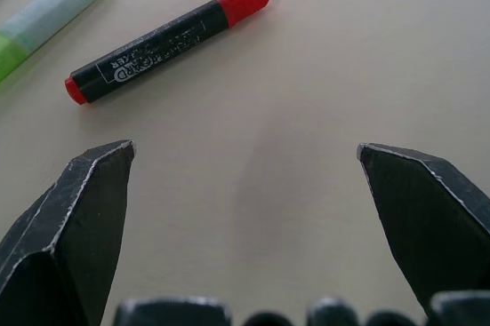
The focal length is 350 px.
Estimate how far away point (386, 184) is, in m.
0.088
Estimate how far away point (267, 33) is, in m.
0.197
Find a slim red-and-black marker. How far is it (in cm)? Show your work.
Pixel: (109, 73)
Edges: (161, 26), (176, 55)
Span in pixels = sqrt((176 - 161)^2 + (55 - 26)^2) = 33 px
Real span: about 1.8 cm
Distance from the camera = focal length * real span / span in pixels = 350 * 1.8 / 33 = 19.1 cm
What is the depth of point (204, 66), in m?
0.192
